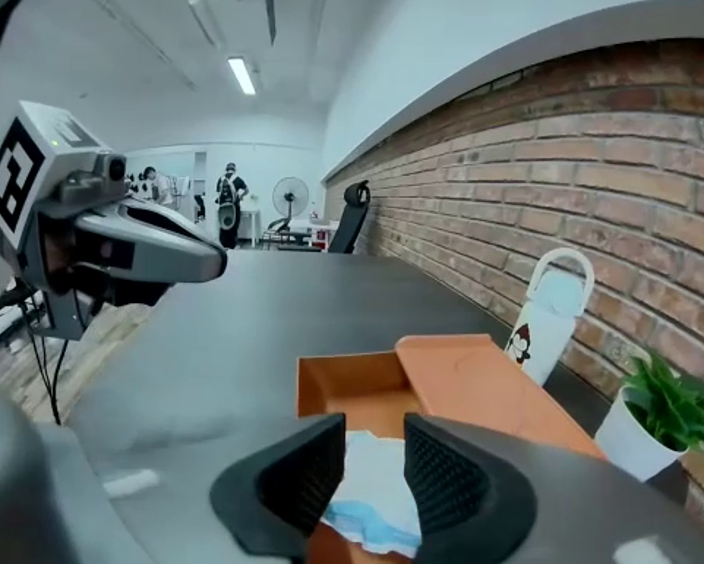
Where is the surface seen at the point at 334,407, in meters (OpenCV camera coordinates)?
(-0.023, 0.146, 0.235)

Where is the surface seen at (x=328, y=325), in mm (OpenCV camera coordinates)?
(-46, 84, 422)

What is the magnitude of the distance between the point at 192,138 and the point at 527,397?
613.5cm

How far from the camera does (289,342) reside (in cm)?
36.1

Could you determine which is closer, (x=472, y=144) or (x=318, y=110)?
(x=472, y=144)

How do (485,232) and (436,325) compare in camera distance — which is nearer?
(436,325)

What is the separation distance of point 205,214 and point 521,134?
5.599 m

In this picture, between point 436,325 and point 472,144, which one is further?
point 472,144

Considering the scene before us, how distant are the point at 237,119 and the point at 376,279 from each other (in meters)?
5.255

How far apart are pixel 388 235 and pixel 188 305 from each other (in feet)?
3.588

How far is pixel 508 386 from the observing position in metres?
0.186

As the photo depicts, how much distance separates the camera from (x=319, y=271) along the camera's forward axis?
29.60 inches

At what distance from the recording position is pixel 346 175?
258.2cm

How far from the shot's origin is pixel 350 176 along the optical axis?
2365mm

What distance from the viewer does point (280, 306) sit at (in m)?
0.478

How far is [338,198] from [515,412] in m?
3.103

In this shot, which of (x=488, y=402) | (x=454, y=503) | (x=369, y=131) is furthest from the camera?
(x=369, y=131)

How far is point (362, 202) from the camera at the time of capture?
1.406m

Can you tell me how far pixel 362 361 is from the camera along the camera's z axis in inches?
9.58

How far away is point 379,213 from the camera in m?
1.477

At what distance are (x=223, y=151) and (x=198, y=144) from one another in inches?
25.03

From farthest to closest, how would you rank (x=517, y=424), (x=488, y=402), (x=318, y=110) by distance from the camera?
(x=318, y=110), (x=488, y=402), (x=517, y=424)

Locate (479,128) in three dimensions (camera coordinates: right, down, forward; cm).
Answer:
(39.9, -51.4, 58.9)
